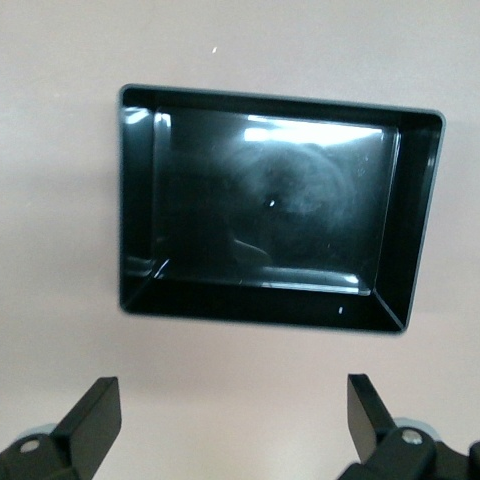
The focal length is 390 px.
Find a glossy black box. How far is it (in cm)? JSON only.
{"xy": [273, 210], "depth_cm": 50.4}
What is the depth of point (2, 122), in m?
0.48
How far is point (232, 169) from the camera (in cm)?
49.2
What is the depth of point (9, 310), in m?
0.54
